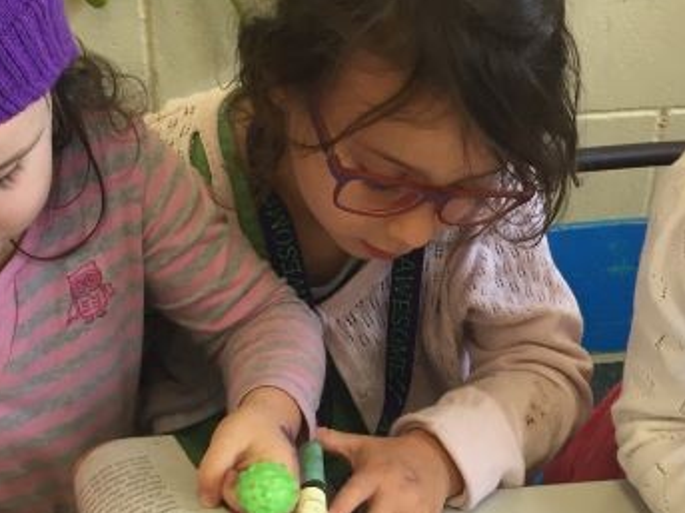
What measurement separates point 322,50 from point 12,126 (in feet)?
0.76

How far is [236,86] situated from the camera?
3.35ft

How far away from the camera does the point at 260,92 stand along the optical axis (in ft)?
3.03

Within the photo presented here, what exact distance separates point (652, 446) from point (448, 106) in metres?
0.30

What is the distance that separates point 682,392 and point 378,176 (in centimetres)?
29

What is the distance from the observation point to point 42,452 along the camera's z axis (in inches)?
37.3

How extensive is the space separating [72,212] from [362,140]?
0.79ft

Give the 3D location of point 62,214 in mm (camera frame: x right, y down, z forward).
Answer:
(-216, -32, 912)

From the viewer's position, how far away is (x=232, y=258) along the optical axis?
3.15ft

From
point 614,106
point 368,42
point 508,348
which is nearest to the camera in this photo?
point 368,42

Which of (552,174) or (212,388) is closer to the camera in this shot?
(552,174)

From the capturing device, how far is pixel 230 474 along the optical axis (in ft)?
2.46

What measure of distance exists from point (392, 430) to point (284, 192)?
0.22m

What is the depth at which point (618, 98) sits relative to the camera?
1631mm

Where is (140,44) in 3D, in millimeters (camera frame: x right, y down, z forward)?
(-250, -262, 1475)

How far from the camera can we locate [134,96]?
3.54ft

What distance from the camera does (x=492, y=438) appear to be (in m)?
0.89

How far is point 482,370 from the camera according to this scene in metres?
1.03

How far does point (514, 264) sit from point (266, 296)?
232mm

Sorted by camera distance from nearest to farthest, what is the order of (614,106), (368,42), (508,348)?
(368,42)
(508,348)
(614,106)

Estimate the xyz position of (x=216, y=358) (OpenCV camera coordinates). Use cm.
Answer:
(-11, 9, 101)
